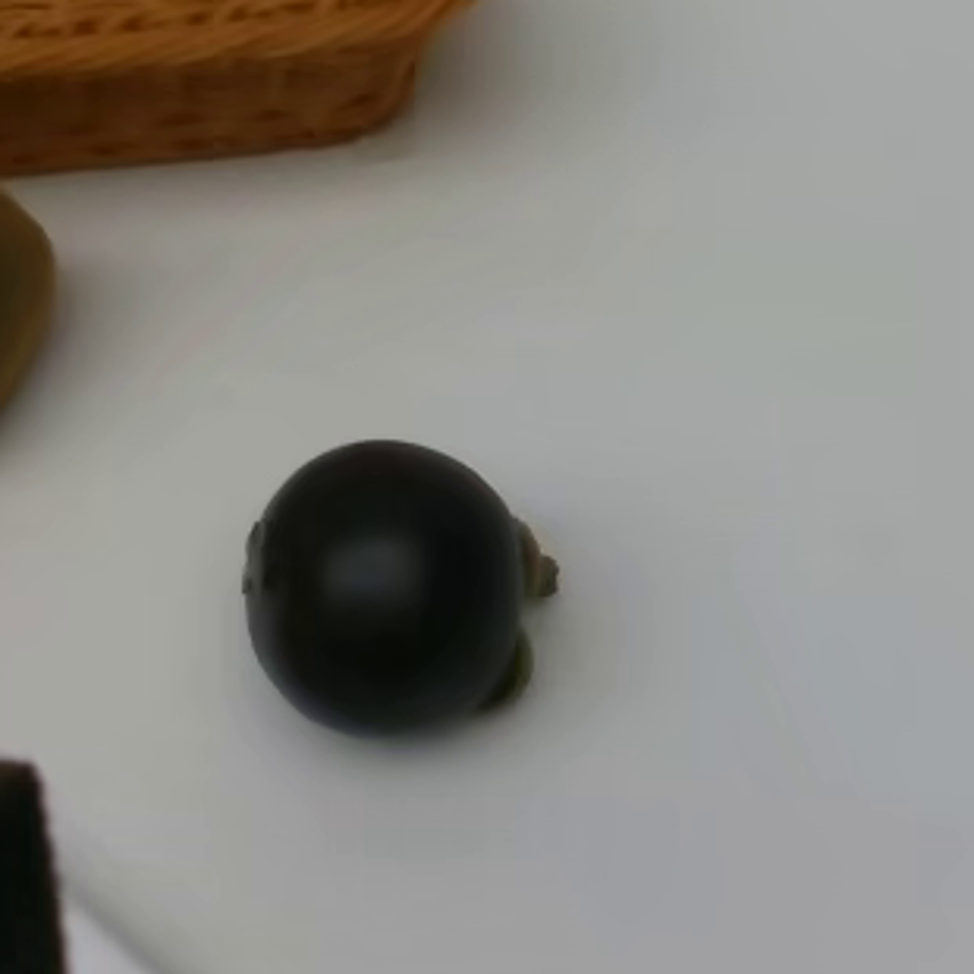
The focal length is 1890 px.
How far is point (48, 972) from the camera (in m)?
0.118
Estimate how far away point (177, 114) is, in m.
0.517
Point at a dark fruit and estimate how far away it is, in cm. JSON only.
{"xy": [391, 579], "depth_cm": 38.6}
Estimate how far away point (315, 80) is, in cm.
51.2
